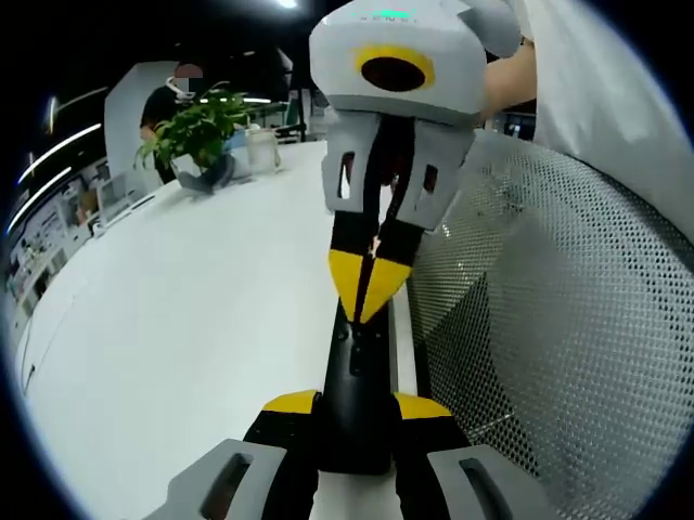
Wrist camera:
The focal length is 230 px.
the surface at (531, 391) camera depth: 10.9 centimeters.
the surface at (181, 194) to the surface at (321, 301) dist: 70.9 centimeters.
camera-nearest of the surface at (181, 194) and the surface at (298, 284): The surface at (298, 284).
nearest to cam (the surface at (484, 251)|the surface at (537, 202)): The surface at (537, 202).
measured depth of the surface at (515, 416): 11.1 centimeters.
